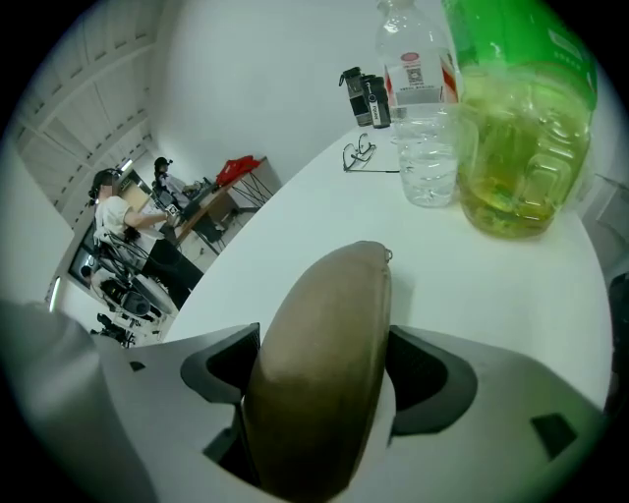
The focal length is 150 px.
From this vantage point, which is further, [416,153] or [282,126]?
[282,126]

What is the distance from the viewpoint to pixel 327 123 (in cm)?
70.4

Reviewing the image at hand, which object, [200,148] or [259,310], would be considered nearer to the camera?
[259,310]

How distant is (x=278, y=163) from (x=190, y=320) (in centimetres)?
134.9

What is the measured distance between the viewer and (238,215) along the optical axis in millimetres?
2630

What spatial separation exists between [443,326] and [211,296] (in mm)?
297

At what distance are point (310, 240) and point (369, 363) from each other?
0.158 m

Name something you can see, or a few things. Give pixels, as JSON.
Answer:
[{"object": "green bottle", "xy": [516, 129]}, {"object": "brown glasses case", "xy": [338, 279]}]

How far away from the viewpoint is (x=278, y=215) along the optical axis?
27.2cm

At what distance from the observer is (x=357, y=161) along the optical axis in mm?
292

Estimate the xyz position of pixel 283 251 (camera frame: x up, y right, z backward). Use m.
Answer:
(0.005, -0.048, -0.207)

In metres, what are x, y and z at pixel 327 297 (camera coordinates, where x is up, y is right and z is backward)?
(-0.023, 0.006, -0.080)

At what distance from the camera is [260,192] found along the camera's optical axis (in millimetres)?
1626

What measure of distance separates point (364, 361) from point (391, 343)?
0.096 ft

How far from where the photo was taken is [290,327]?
0.075 metres

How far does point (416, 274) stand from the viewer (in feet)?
0.390

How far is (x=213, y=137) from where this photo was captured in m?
1.169
